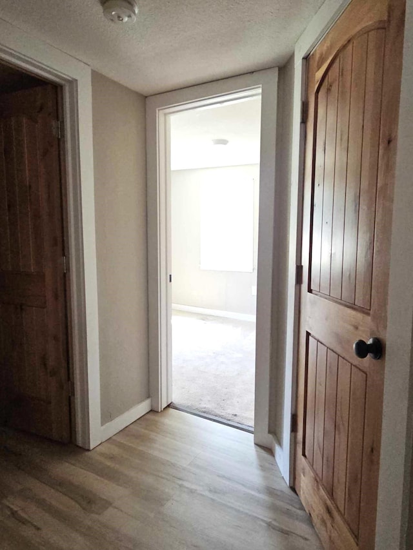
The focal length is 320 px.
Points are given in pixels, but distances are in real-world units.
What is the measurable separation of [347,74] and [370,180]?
443mm

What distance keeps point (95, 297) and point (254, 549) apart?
149 centimetres

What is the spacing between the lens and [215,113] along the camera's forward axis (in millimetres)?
2670

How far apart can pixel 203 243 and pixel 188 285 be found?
0.81 metres

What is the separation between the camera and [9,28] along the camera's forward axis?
4.75 feet

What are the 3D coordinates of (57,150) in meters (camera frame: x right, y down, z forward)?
(-0.86, -0.72, 1.83)

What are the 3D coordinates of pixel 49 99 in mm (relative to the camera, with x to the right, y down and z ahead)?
(-895, -1000, 1806)

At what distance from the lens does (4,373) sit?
2211 mm

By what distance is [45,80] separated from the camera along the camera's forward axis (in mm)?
1734

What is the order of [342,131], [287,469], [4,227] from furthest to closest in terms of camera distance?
[4,227]
[287,469]
[342,131]

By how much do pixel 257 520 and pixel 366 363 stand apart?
998mm

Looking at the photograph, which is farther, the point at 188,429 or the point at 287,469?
the point at 188,429

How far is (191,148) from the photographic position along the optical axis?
3.92 metres

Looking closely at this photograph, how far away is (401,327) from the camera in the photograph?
829mm

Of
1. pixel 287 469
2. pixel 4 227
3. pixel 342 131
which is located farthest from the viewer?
pixel 4 227

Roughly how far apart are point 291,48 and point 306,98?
0.32 m

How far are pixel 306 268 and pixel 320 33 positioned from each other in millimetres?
1001

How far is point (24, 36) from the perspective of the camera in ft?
4.93

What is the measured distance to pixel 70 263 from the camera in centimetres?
190

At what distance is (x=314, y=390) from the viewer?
56.6 inches

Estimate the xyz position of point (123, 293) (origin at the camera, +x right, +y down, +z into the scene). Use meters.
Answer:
(-0.57, 0.13, 2.18)

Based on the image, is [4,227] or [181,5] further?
[4,227]

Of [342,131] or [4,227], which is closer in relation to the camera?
[342,131]
